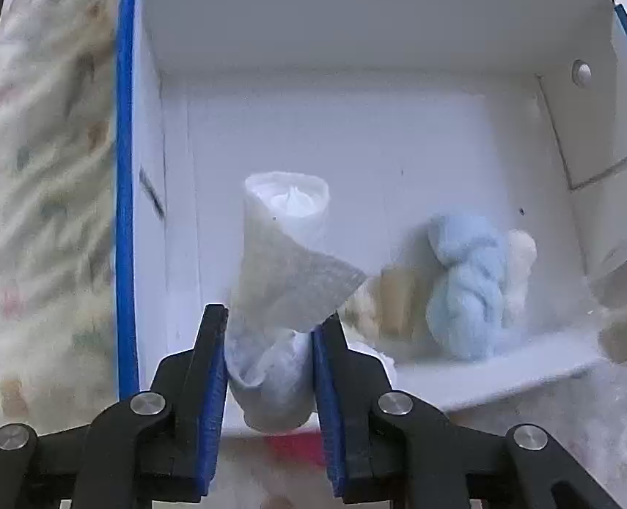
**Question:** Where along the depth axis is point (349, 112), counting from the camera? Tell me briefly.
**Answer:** Along the camera's viewing axis, point (349, 112) is 31.5 cm out.

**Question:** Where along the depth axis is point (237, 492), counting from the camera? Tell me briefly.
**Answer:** Along the camera's viewing axis, point (237, 492) is 24.0 cm out.

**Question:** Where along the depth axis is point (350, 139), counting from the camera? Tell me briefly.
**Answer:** Along the camera's viewing axis, point (350, 139) is 31.1 cm out.

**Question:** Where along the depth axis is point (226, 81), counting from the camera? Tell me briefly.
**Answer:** Along the camera's viewing axis, point (226, 81) is 30.3 cm out.

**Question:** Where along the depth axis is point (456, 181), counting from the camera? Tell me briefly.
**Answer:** Along the camera's viewing axis, point (456, 181) is 31.9 cm out.

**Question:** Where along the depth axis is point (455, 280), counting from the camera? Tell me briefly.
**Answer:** Along the camera's viewing axis, point (455, 280) is 26.0 cm out.

